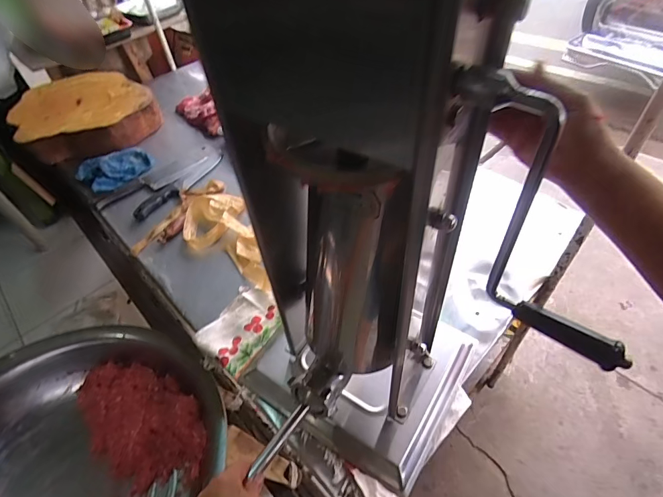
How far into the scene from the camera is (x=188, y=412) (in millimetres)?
797

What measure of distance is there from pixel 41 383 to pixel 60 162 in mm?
652

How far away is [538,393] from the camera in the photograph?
4.341 feet

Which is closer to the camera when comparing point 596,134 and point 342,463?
point 596,134

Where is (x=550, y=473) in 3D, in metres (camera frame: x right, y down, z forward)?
(0.657, 0.675, 1.170)

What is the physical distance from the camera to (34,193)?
182.1 centimetres

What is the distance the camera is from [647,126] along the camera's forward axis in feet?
1.60

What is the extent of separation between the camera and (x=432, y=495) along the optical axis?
3.776ft

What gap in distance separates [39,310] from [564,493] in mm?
2188

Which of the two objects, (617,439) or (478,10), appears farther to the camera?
(617,439)

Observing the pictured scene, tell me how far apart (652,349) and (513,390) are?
1.730 ft

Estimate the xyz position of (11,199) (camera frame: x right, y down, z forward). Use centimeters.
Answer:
(-142.3, -22.1, 174.1)

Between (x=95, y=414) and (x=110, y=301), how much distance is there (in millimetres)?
863

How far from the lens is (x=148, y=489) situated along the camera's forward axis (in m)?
0.78

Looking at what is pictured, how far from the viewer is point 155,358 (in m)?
0.90

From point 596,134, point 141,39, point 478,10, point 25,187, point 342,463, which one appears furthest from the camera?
point 25,187

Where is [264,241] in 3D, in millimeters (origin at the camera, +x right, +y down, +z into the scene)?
(-80, -9, 466)

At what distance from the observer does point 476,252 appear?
1163 millimetres

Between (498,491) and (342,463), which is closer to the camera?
(342,463)

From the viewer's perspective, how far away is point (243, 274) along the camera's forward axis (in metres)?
0.81

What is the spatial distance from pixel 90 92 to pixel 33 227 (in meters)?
0.88

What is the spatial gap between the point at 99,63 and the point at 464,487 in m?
1.88

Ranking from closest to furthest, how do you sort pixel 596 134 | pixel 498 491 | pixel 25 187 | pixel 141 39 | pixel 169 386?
pixel 596 134, pixel 169 386, pixel 498 491, pixel 141 39, pixel 25 187
